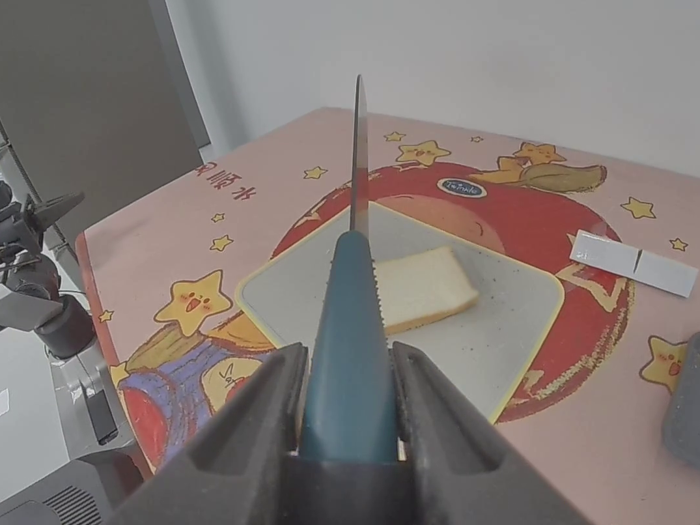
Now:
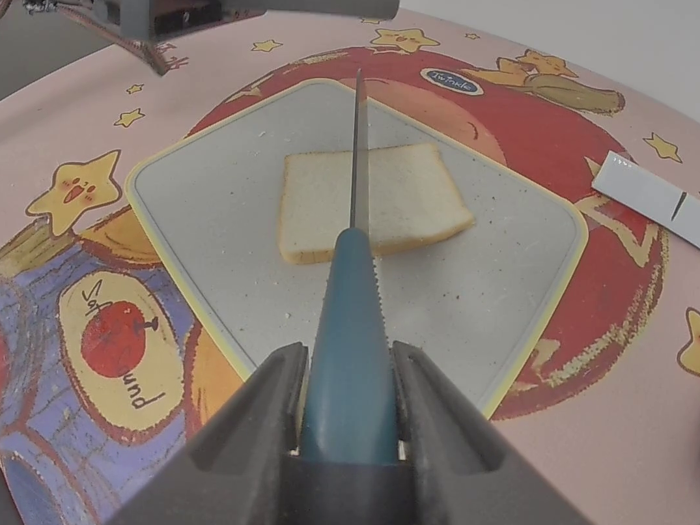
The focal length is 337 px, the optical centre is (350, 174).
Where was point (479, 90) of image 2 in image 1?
[483, 192]
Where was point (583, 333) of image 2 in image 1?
[561, 363]
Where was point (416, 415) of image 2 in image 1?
on the gripper
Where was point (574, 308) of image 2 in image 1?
[553, 348]
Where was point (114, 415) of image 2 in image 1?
hidden
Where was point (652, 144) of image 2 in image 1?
[628, 208]
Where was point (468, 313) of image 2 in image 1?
[478, 359]
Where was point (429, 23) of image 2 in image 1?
[441, 132]
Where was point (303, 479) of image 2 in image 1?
on the gripper
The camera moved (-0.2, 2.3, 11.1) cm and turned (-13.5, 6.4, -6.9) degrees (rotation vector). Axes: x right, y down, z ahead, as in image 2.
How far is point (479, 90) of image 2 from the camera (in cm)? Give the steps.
Same point in image 1: (483, 192)
Lens distortion: too large to triangulate
Estimated depth ≈ 31.2 cm
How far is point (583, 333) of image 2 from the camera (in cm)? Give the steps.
Same point in image 1: (561, 363)
Lens distortion: too large to triangulate
Estimated depth ≈ 14.1 cm
